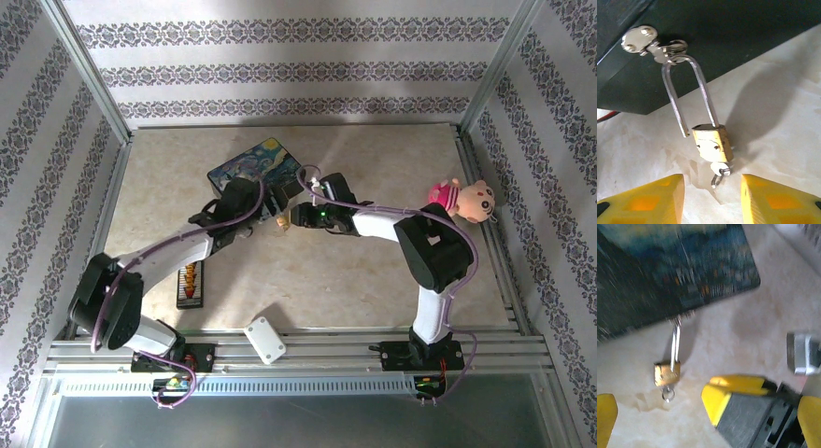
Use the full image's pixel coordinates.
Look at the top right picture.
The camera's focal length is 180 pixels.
Operator: Determine the axial distance between the fingertips and the tiny silvery key seen at 719,173. No need to be exact. Reply in plain English.
Robot: That'd be 4 cm.
